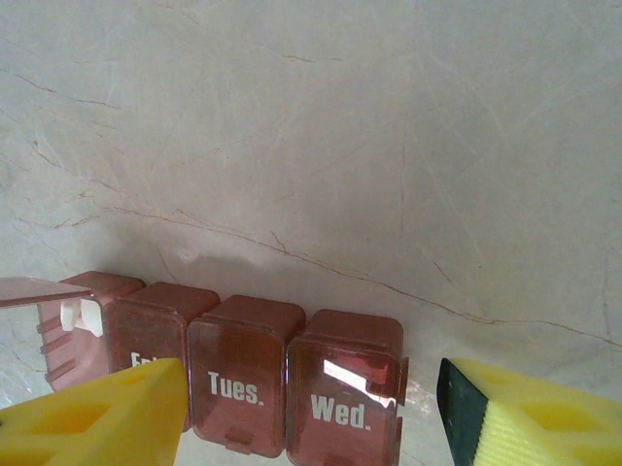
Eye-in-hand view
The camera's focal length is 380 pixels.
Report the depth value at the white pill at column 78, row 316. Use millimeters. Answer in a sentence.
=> The image puts the white pill at column 78, row 316 at a depth of 118 mm.
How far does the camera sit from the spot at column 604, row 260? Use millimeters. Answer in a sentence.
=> The spot at column 604, row 260 has a depth from the camera of 90 mm.
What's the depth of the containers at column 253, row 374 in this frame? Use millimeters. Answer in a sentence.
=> In this image, the depth of the containers at column 253, row 374 is roughly 99 mm.
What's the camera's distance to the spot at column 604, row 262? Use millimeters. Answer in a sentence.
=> Measured from the camera, the spot at column 604, row 262 is 90 mm away.
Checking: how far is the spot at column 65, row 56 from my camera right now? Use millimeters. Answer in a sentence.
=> The depth of the spot at column 65, row 56 is 121 mm.
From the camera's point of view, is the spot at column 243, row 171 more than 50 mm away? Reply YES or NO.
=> YES
